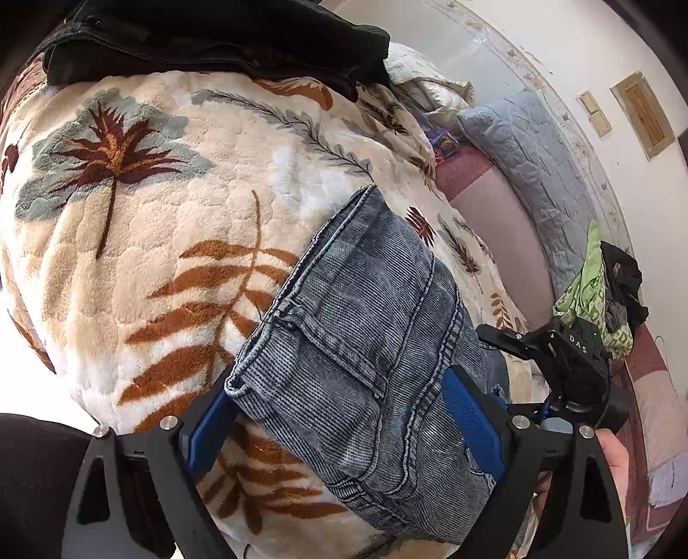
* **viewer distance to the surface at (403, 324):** 144 mm
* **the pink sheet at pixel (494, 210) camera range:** 598 mm
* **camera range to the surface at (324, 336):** 115 mm
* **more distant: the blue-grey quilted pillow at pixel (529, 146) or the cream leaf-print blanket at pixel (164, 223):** The blue-grey quilted pillow
